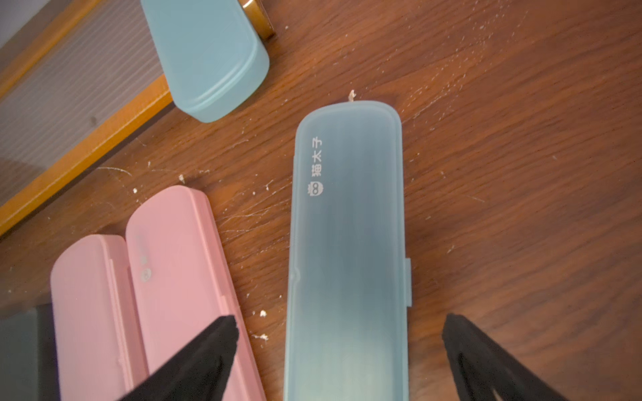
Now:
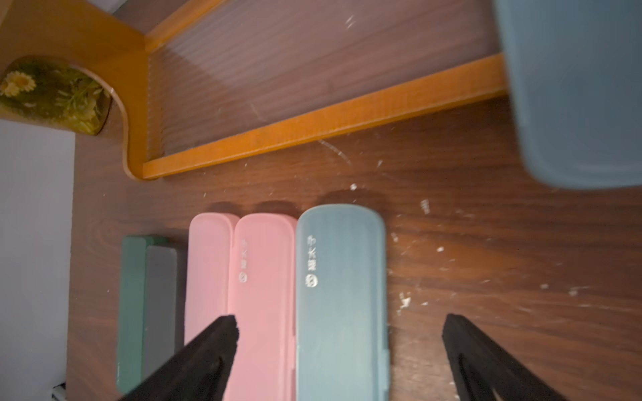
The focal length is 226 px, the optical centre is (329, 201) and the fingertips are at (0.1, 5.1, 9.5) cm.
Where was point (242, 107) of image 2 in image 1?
[29, 166]
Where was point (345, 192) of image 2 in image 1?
[130, 198]
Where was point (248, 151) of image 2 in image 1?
[34, 197]
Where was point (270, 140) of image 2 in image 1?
[50, 179]
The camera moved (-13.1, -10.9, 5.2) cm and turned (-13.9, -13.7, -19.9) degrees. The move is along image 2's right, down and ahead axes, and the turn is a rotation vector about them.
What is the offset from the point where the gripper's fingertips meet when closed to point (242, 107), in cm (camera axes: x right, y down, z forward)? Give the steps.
Match in image 1: (29, 166)
Lens distortion: small
Corrected for the turn = (29, 166) rotated by (13.9, 13.7, 19.9) degrees = (154, 41)
Parallax in x = 154 − 242 = -88 px
Pixels from centre = 154 − 329 = -175 px
Depth = (focal length × move right − pixels from centre × move ahead) / parallax = (226 × (-13.1) − (-175) × 5.2) / (-88) = (-2960.6 − (-910)) / (-88) = -2050.6 / (-88) = 23.3 cm
Right of the camera ≈ -9.0 cm
Down from the camera ≈ -9.1 cm
From the fingertips = (right, down, depth) − fingertips = (-9.0, -9.1, 23.3) − (0.1, 5.1, 9.5) = (-9.1, -14.2, 13.8) cm
Between the fingers? no
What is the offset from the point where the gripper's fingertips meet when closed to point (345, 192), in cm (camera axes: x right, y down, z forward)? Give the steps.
Match in image 1: (130, 198)
Lens distortion: small
Corrected for the turn = (130, 198) rotated by (13.9, 13.7, 19.9) degrees = (221, 94)
Parallax in x = 221 − 345 = -124 px
Pixels from centre = 221 − 329 = -108 px
Depth = (focal length × move right − pixels from centre × move ahead) / parallax = (226 × (-13.1) − (-108) × 5.2) / (-124) = (-2960.6 − (-561.6)) / (-124) = -2399 / (-124) = 19.3 cm
Right of the camera = (x − centre x) × depth / focal length = (345 − 329) × 19.3 / 226 = 1.4 cm
Down from the camera = (y − centre y) × depth / focal length = (192 − 201) × 19.3 / 226 = -0.8 cm
From the fingertips = (right, down, depth) − fingertips = (1.4, -0.8, 19.3) − (0.1, 5.1, 9.5) = (1.3, -5.9, 9.8) cm
Between the fingers? no
